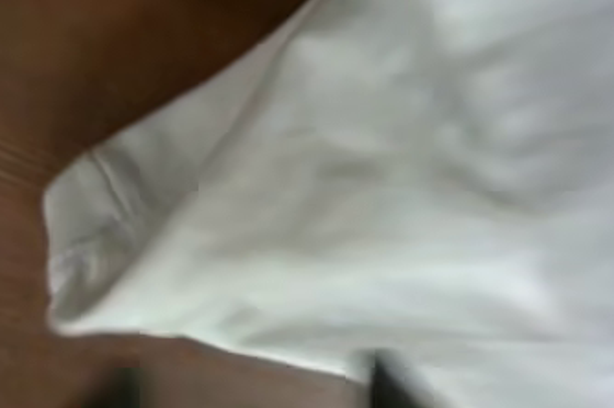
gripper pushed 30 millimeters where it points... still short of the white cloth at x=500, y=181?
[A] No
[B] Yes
B
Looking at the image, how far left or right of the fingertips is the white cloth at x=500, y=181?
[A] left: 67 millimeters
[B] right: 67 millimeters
B
